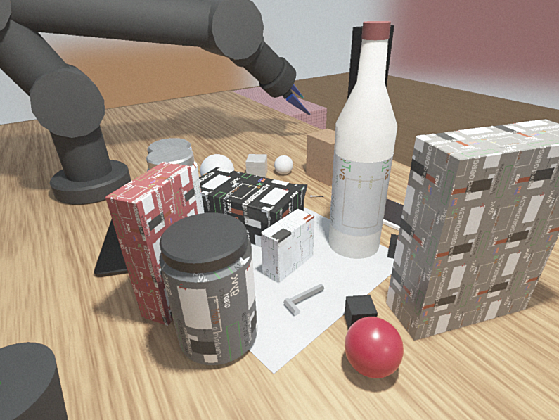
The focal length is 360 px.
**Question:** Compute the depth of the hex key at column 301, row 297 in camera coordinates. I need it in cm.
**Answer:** 44.4

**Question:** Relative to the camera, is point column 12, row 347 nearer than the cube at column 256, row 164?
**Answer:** yes

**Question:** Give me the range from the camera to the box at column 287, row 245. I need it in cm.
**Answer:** 46.2

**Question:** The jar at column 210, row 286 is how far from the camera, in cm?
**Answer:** 31.4

